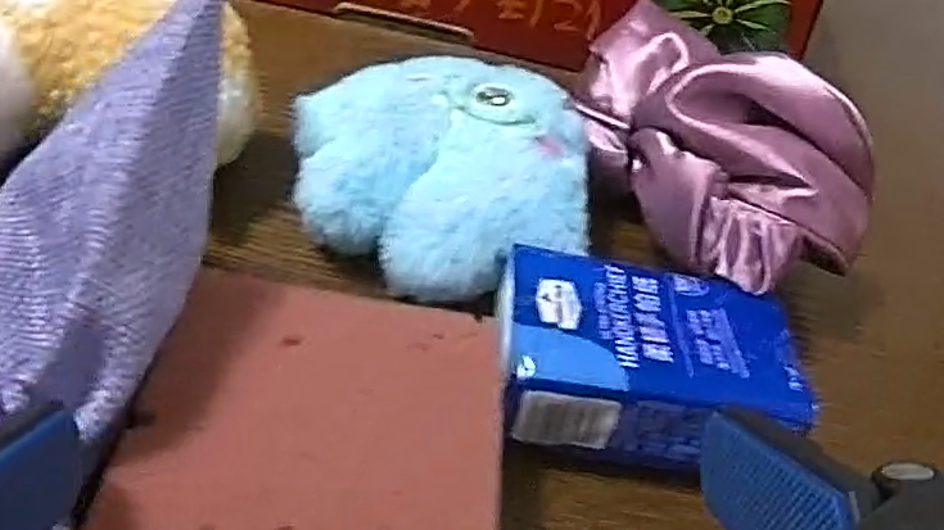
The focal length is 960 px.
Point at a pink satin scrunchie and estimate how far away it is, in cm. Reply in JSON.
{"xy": [739, 158], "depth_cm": 25.3}
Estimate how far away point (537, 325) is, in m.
0.22
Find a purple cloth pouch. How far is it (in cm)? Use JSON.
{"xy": [95, 209], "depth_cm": 16.9}
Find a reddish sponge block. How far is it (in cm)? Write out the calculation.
Pixel: (301, 478)
Opposite edges: (105, 471), (500, 506)
Size in the image = sqrt((500 - 105)^2 + (506 - 471)^2) = 397 px
Physical size: about 7.1 cm
Distance = focal length * physical size / size in the image = 960 * 7.1 / 397 = 17.2 cm
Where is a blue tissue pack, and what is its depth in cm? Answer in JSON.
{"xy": [649, 352], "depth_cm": 21.1}
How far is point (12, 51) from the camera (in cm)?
26.2
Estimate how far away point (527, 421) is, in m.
0.21
